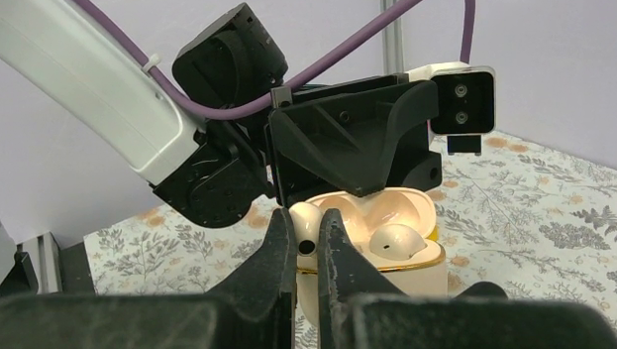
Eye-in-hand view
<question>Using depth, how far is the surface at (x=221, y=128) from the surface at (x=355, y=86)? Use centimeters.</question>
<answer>10.6</answer>
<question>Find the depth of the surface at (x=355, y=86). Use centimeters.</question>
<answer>24.9</answer>
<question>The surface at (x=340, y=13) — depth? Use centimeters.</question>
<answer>82.2</answer>
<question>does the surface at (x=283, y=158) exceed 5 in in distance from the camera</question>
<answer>Yes.</answer>
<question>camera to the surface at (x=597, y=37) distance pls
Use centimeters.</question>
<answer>57.9</answer>
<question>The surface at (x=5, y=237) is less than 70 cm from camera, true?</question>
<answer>Yes.</answer>
